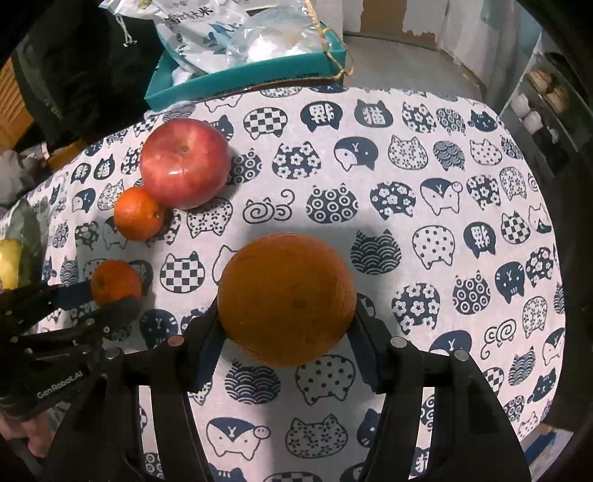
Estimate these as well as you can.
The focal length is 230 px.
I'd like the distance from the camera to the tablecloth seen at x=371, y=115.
18.4 cm.
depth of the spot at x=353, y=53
87.0 cm.
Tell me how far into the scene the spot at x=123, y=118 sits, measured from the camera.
50.0 cm.
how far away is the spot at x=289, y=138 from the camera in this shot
19.2 cm.
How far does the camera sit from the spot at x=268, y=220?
17.9 cm.
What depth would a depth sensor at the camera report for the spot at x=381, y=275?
15.7 cm.
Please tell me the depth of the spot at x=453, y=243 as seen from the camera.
15.4 cm.
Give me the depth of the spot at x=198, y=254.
17.5 cm.
